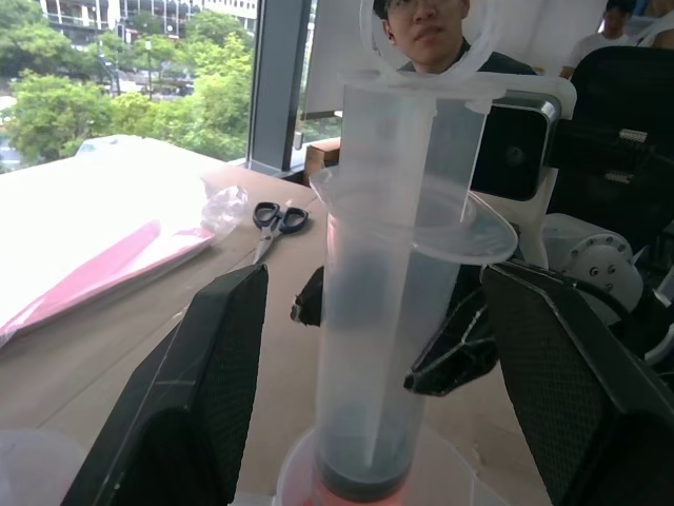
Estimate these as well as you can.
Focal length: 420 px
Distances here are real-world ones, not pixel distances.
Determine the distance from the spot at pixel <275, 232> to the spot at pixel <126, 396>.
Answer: Around 19.4 in, point to point.
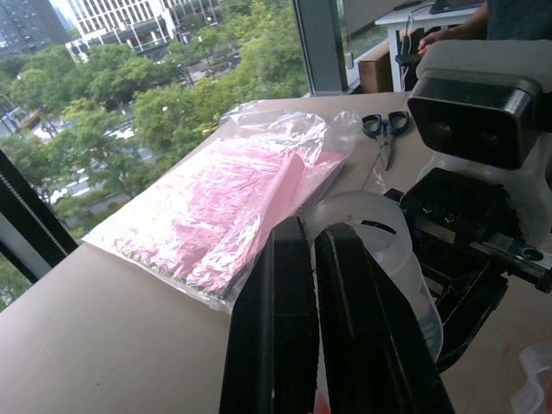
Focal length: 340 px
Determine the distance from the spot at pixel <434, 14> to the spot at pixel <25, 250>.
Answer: Around 47.3 in, point to point.
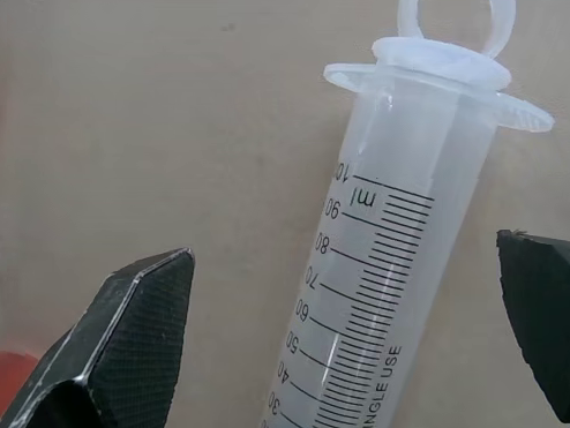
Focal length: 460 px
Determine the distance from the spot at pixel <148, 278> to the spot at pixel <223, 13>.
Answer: Around 4.3 in, point to point.
